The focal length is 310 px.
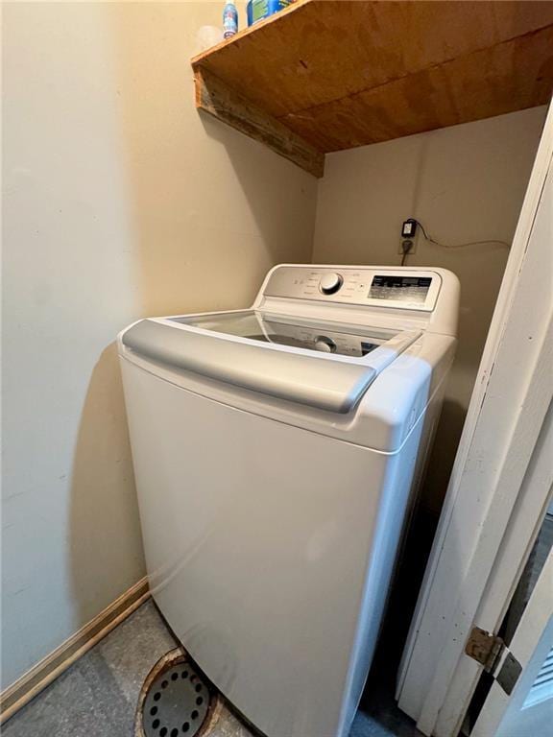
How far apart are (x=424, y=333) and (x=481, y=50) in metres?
0.72

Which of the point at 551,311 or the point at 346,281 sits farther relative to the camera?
the point at 346,281

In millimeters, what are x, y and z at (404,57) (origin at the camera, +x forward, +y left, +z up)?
(826, -342, 832)

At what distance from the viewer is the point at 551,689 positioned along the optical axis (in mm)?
761

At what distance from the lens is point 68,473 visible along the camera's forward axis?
0.86 metres

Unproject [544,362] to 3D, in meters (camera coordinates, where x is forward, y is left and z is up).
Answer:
(0.52, -0.46, 0.01)

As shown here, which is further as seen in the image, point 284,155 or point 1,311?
point 284,155

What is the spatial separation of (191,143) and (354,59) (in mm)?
513

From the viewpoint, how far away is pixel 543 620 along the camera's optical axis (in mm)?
635

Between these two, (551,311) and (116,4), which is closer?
(551,311)

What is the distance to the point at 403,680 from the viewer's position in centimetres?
86

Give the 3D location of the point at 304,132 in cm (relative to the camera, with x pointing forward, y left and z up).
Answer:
(132, -12, 100)

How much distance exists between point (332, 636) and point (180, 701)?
68 centimetres

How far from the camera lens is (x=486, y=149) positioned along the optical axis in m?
1.14

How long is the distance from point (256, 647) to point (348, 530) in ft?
1.54

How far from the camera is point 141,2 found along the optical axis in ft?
2.51

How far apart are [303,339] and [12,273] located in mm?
683

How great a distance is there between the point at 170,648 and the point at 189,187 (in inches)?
59.1

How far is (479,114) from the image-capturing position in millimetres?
1090

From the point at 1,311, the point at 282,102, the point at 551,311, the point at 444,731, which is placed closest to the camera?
the point at 551,311

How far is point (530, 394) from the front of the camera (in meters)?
0.55

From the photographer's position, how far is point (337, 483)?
18.5 inches

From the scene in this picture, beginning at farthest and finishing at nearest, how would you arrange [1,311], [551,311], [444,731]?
[444,731] → [1,311] → [551,311]
